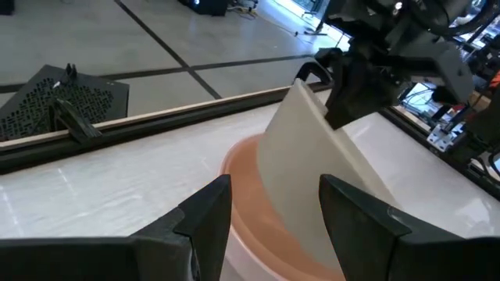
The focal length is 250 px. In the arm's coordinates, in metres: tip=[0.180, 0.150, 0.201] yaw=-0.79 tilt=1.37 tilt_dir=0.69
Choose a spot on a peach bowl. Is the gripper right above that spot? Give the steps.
Peach bowl: at (251, 191)
Spot straight below the gripper: below the image
Offset right in the image ≈ 0.037 m
Offset up in the image ≈ 0.134 m
Image right, in the arm's axes = (cos(yaw), sin(yaw)) = (cos(-0.79), sin(-0.79)) = (0.704, -0.710)
Image up, in the arm's axes = (-sin(yaw), cos(yaw)) = (0.710, 0.704)
Move = offset right × image right + offset up × image up = 0.037 × (0.704, -0.710) + 0.134 × (0.710, 0.704) = (0.121, 0.068) m
Target = tip + move = (0.180, 0.150) + (0.121, 0.068) = (0.301, 0.218) m
Length of the move = √(0.121² + 0.068²) = 0.139 m
Lined up (within 0.02 m)? 0.139 ≥ 0.02, so no
